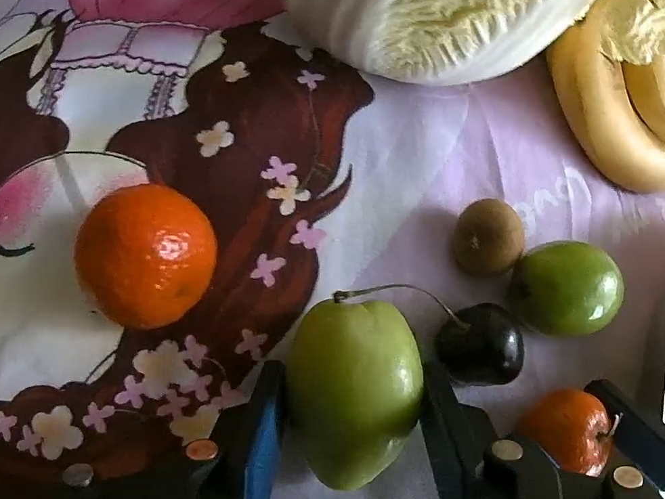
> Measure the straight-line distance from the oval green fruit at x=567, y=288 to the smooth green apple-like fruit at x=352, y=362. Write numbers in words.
Eighty millimetres.
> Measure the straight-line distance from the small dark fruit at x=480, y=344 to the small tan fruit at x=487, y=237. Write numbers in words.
Thirty-six millimetres.
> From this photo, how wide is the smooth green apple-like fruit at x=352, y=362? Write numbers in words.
Thirty-six millimetres.
